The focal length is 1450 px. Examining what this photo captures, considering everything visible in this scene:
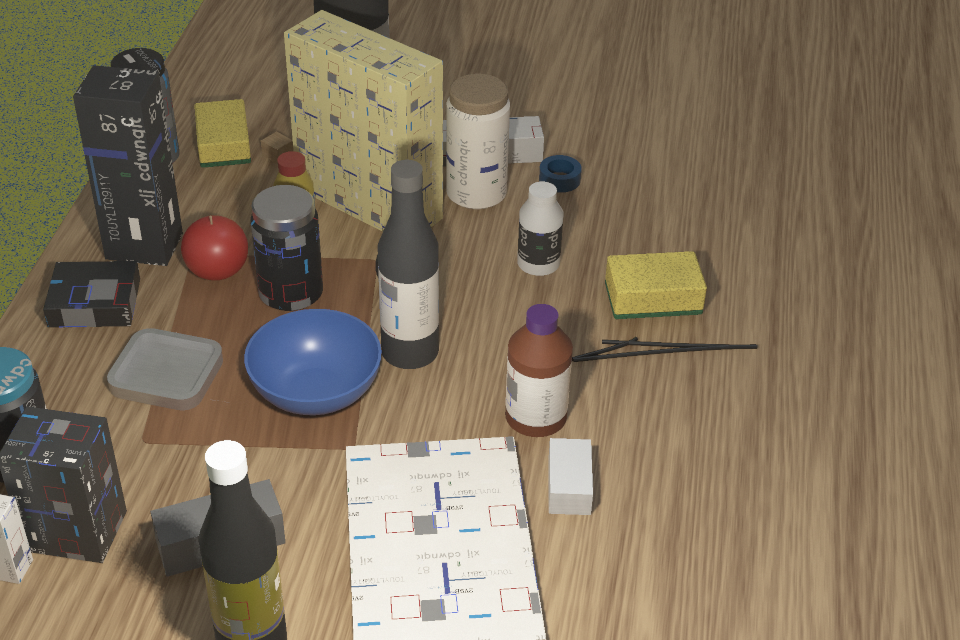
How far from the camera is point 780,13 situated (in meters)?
2.048

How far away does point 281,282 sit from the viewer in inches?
59.92

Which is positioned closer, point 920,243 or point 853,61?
point 920,243

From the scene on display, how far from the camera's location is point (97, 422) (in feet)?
4.120

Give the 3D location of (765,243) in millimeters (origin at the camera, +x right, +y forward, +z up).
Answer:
(326, 1659, 87)

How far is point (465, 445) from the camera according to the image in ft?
4.549

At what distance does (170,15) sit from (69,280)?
1.877 meters

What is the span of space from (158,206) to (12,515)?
1.409ft

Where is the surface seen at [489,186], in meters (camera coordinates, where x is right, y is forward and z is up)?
(0.011, 1.671, 0.154)

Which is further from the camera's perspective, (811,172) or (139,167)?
(811,172)

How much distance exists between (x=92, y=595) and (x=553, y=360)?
465 millimetres

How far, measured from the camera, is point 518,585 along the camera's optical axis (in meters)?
1.263

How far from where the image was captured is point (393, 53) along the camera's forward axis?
5.084 ft

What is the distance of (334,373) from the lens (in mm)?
1480

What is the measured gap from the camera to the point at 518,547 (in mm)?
1295

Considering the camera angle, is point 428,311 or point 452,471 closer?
point 452,471

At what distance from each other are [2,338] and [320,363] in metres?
0.337
